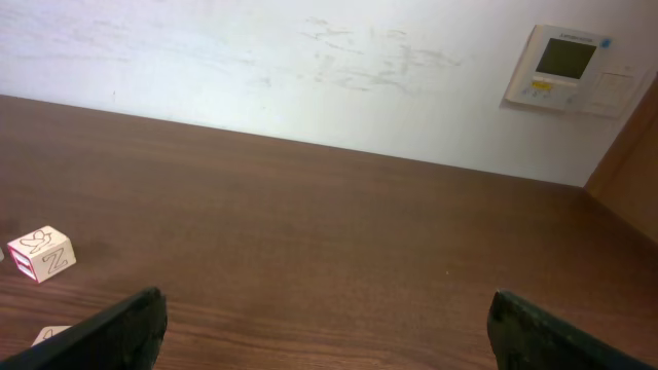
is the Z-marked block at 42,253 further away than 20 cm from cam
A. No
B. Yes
B
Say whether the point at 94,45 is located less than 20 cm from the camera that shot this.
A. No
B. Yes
A
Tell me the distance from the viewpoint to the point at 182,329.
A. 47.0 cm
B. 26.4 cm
B
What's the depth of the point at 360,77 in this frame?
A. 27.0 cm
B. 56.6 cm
B
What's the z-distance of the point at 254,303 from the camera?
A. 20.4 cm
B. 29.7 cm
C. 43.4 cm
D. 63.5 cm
B
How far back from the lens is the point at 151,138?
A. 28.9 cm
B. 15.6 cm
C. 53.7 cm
C
